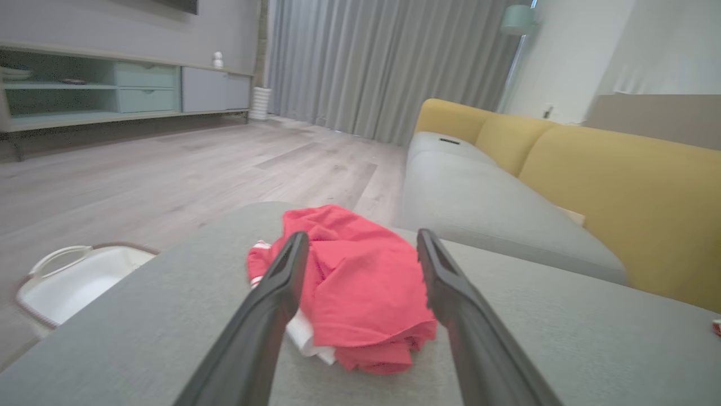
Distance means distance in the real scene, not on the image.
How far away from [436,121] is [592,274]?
242.1 cm

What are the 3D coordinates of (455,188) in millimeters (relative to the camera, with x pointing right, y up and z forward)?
(312, 88, 908)

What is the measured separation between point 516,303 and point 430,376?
0.611 ft

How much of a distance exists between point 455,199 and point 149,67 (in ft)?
6.519

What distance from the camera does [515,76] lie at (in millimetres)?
3012

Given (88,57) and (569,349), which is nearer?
(569,349)

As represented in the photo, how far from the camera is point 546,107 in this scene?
6.976 feet

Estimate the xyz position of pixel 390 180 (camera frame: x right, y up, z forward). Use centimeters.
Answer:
(22.5, 26.6, 212.2)

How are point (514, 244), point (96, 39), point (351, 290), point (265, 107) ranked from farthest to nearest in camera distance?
point (265, 107) → point (96, 39) → point (514, 244) → point (351, 290)

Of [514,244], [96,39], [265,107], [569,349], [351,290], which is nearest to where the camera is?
[351,290]

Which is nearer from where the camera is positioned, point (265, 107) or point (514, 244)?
point (514, 244)

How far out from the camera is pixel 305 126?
3518mm

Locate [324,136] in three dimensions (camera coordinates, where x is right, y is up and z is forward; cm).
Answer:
(-42.7, 91.7, 321.4)

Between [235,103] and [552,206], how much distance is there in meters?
2.647

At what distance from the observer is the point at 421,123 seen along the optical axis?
2.900 m

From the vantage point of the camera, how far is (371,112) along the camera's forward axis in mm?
3676

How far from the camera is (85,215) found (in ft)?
3.093

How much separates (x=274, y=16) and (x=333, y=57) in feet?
2.944

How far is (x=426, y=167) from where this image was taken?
124.2 cm

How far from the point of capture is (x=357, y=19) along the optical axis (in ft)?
10.815

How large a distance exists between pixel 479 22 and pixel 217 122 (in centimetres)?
309.1

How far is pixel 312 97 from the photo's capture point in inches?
146.77

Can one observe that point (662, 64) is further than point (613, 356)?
Yes
